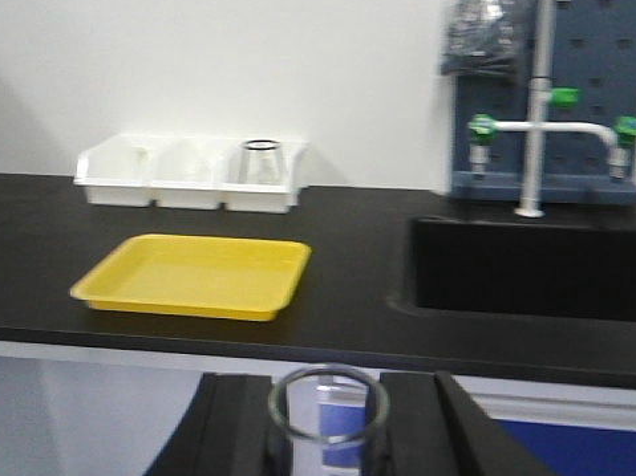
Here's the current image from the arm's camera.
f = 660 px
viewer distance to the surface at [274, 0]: 1.46m
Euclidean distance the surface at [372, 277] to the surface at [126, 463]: 0.82m
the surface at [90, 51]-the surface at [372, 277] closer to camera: the surface at [372, 277]
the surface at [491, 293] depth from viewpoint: 1.39m
